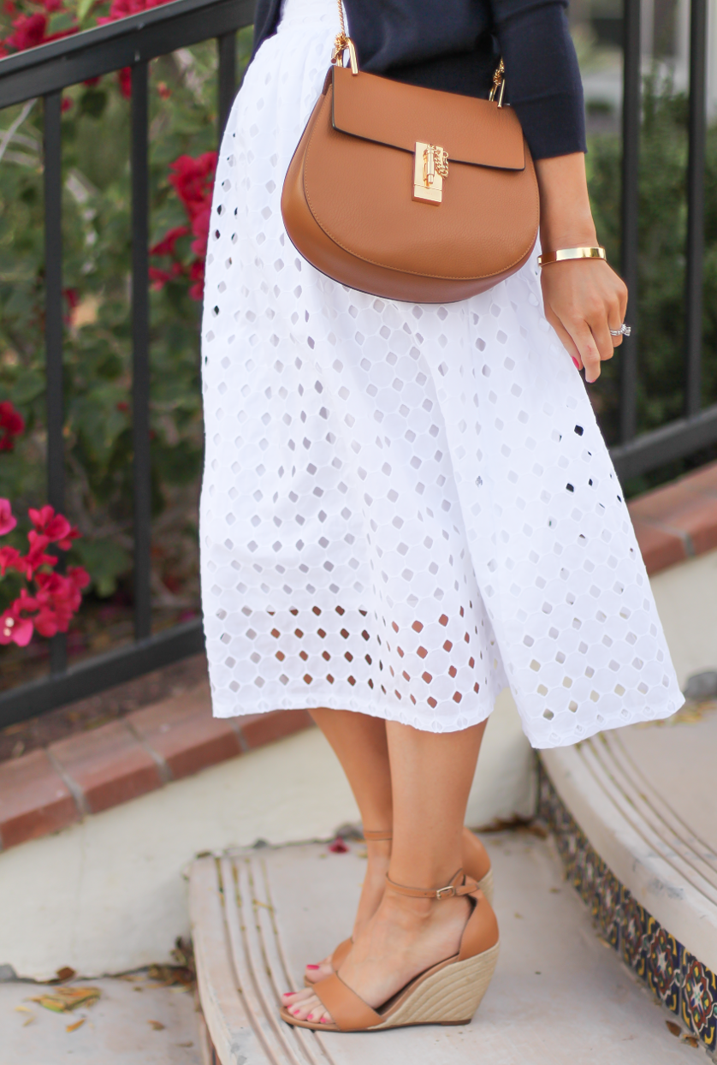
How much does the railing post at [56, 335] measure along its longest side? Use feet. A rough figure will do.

2

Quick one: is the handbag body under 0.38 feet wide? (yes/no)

no

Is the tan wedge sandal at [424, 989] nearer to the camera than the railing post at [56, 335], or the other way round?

tan wedge sandal

